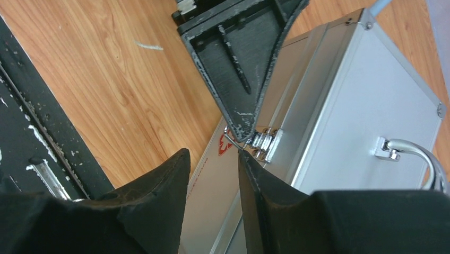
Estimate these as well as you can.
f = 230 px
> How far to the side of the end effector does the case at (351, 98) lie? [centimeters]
The left/right gap between the gripper fingers and the case at (351, 98) measures 10.4 cm to the right.
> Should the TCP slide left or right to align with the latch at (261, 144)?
To center on the latch at (261, 144), the arm must translate right.
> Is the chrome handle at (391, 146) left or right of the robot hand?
To grasp the chrome handle at (391, 146), the jaws have to slide right.
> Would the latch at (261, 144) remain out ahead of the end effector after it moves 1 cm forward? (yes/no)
yes
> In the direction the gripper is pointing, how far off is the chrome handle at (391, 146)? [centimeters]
The chrome handle at (391, 146) lies ahead of the gripper tips, along the gripper axis, by 2.2 cm.
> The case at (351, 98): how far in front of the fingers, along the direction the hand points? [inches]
In the pointing direction, the distance still to close between the jaws and the case at (351, 98) is 1.8 in.
